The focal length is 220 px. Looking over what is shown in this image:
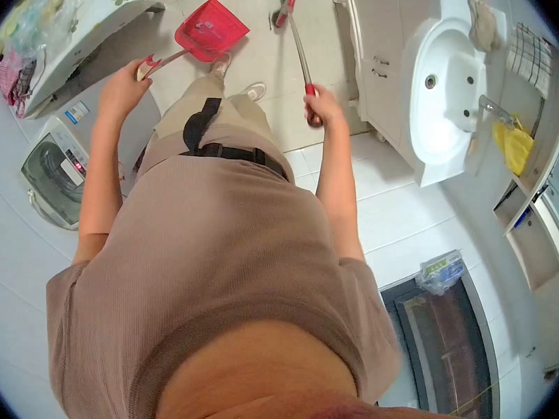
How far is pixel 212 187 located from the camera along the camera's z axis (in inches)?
7.66

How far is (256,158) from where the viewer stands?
28.9 centimetres

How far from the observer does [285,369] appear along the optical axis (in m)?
0.121

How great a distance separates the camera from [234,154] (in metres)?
0.283

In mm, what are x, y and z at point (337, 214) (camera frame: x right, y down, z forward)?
(106, 9, 381)

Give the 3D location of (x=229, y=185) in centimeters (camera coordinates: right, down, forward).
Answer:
(-4.9, -2.4, 20.5)

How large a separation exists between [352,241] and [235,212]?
9.92 inches

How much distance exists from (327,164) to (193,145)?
255mm

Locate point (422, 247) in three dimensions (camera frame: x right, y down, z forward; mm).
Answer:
(800, 209, 988)

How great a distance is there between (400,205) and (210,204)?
1092 millimetres

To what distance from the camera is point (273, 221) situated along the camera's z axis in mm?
204

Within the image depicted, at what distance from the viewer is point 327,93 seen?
420 mm

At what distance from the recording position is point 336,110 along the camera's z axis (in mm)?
400

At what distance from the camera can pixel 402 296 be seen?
811 millimetres

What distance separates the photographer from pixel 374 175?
1184 millimetres
